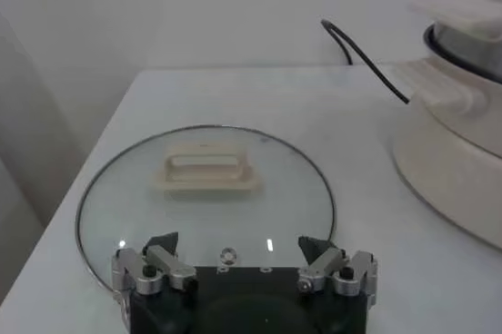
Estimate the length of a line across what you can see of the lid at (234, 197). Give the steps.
Physical span: about 27.1 cm
Edge pixels: (78, 215), (328, 187)
Span in pixels = sqrt((328 - 78)^2 + (215 - 187)^2) = 252 px
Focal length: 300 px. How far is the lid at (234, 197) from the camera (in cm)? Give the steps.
Distance from the camera = focal length * physical span / span in pixels = 300 * 27.1 / 252 = 32.3 cm
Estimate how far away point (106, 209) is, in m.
0.32
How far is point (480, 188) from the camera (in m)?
0.26
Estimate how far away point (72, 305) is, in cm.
24.4
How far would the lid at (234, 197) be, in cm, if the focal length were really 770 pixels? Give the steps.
Distance from the camera = focal length * physical span / span in pixels = 770 * 27.1 / 252 = 82.8 cm
